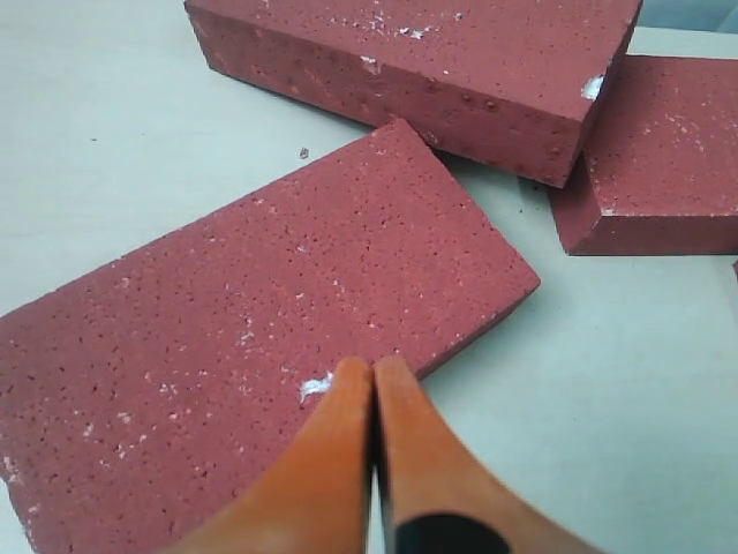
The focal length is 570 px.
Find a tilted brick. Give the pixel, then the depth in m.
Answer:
[438, 47], 0.300 m

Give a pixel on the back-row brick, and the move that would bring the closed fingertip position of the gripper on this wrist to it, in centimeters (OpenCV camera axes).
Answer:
(669, 162), offset (17.4, -8.3, 21.4)

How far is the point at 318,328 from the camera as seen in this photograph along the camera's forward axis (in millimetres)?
255

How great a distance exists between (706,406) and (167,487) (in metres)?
0.280

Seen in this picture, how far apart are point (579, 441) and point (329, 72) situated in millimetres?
240

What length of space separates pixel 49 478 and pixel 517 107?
0.825 feet

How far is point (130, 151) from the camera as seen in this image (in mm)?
343

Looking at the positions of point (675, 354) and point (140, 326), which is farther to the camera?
point (675, 354)

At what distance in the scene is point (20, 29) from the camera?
0.373 metres

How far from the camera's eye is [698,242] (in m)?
0.345

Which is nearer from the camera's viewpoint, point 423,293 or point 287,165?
point 423,293

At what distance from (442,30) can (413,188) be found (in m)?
0.088

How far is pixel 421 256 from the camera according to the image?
28.0 centimetres

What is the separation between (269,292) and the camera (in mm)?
259

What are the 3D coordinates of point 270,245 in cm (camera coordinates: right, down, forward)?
(-4.6, -0.3, 26.9)

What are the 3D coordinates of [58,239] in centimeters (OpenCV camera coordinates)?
(-16.8, -0.6, 31.1)

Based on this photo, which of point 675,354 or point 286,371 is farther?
point 675,354

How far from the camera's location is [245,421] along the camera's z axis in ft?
0.766

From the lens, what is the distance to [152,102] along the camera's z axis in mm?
362
